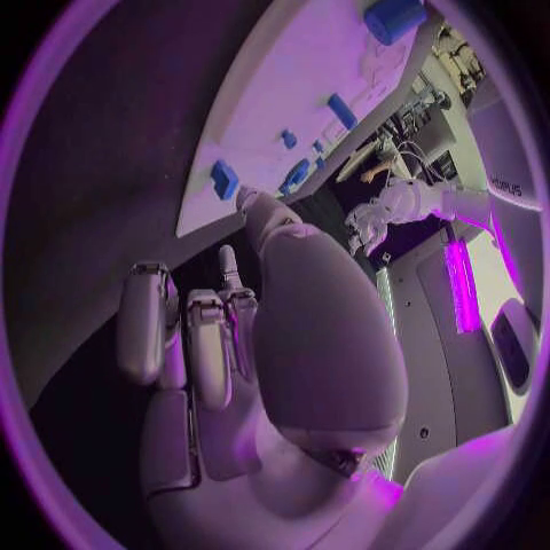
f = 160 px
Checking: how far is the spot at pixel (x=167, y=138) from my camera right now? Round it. ~3 in
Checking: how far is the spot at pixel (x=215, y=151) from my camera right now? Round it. ~4 in
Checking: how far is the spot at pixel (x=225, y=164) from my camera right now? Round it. ~5 in
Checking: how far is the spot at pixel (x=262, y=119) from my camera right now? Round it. ~4 in
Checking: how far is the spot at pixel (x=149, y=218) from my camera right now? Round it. ~4 in
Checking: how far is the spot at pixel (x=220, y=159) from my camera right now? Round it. ~5 in
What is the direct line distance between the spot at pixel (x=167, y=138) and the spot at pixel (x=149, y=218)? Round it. ~3 in
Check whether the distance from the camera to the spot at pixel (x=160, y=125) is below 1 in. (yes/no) No
